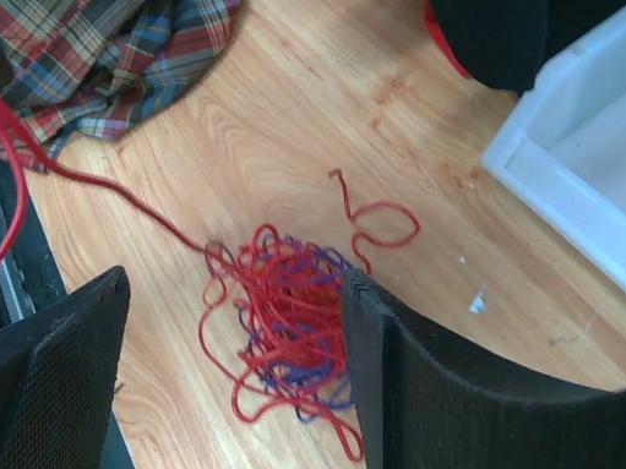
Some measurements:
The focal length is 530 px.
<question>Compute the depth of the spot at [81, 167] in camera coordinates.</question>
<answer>Maybe 42.5 centimetres.</answer>
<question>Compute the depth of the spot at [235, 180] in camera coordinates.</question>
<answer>Maybe 38.6 centimetres.</answer>
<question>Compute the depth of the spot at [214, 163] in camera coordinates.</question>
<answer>Maybe 39.6 centimetres.</answer>
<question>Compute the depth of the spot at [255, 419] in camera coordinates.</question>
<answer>Maybe 31.6 centimetres.</answer>
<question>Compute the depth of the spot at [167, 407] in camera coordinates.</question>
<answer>Maybe 32.9 centimetres.</answer>
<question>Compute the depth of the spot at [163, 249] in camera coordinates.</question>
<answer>Maybe 37.6 centimetres.</answer>
